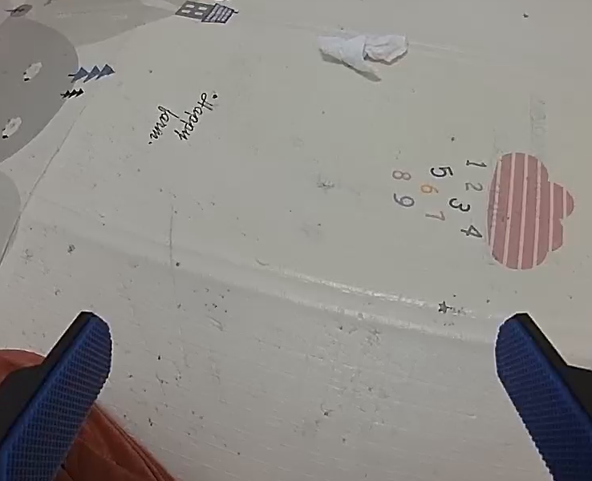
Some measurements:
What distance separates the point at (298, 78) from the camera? 66 cm.
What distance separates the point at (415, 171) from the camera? 58 cm.
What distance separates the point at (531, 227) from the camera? 53 cm.
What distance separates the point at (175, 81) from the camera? 68 cm.
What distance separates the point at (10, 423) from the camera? 8 cm.
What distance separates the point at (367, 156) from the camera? 60 cm.
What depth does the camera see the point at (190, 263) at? 55 cm.
